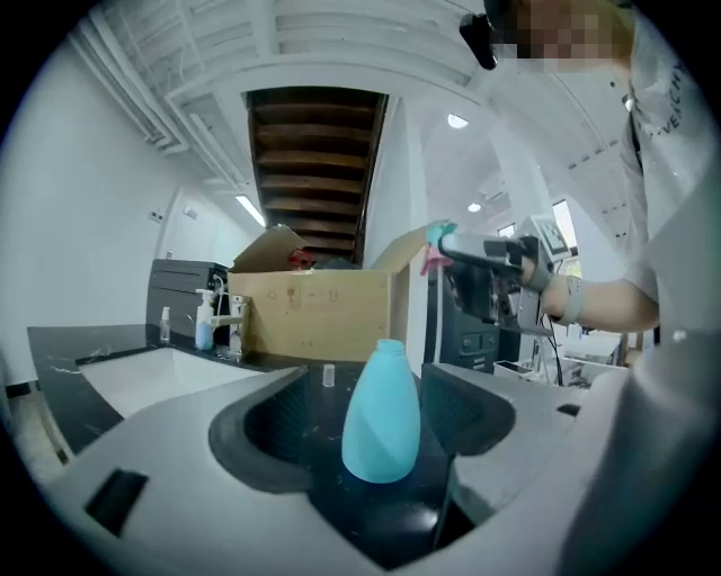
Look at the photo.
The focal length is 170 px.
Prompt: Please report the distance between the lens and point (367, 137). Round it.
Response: about 131 centimeters

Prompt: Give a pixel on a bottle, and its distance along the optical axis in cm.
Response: (382, 413), 12 centimeters

